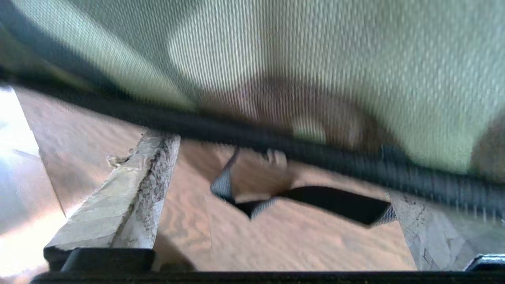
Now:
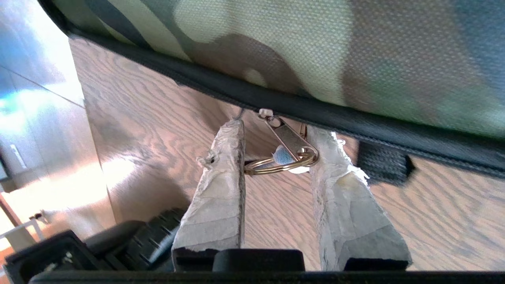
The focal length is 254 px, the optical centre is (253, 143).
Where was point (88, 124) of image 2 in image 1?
[47, 177]
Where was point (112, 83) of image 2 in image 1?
[72, 129]
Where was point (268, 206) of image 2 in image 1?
[275, 249]
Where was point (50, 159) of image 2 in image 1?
[2, 219]
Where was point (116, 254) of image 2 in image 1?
out of view
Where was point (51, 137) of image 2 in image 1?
[1, 194]
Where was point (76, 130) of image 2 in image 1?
[32, 184]
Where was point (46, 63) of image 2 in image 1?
out of view
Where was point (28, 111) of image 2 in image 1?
out of view
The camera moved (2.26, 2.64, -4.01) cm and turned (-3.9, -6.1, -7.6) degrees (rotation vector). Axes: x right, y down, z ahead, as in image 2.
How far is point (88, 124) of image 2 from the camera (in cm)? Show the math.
Same point in image 1: (47, 177)
Lens distortion: small
With the camera's turn undone = (47, 177) rotated by (3.9, 6.1, 7.6) degrees = (88, 134)
Parallax in y = 134 - 124 = 10 px
Pixels from centre = 134 - 143 = -9 px
Depth = (focal length × move down - pixels from centre × move ahead) / parallax = (254 × 2.64 - (-9) × (-4.01)) / 10 = (670.56 - 36.09) / 10 = 634.47 / 10 = 63.4 cm
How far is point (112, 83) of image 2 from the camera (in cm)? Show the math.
Same point in image 1: (72, 129)
Lens distortion: small
With the camera's turn undone = (72, 129) rotated by (3.9, 6.1, 7.6) degrees = (113, 92)
Parallax in y = 92 - 83 = 9 px, too small to triangulate
Estimated depth ≈ 50.0 cm
